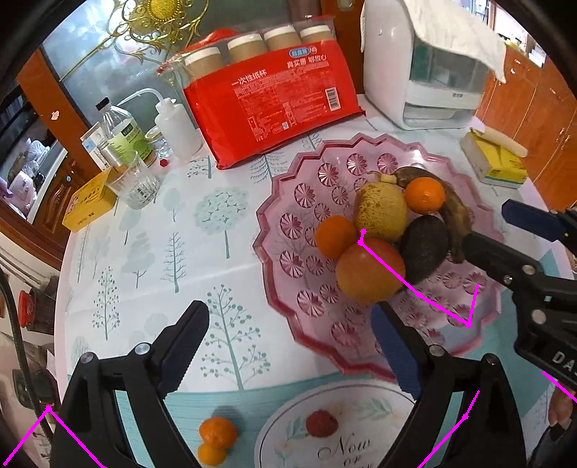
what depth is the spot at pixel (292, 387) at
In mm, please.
The camera is 199 mm from the spot at pixel (292, 387).

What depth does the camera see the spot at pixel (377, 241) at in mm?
The camera is 196 mm from the spot at pixel (377, 241).

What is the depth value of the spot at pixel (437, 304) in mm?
That's 192 mm.

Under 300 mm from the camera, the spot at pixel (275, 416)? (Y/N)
Y

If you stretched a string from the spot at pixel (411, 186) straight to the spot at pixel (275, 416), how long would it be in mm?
283 mm

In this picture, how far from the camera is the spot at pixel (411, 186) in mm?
Close to 198 mm.

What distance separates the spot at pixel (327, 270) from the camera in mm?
Maybe 234 mm.

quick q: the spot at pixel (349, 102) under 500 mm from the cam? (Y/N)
Y

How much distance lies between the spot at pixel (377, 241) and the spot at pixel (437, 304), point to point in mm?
Estimated: 102 mm.

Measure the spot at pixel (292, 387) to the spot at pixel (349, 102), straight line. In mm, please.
Best guess: 444 mm.

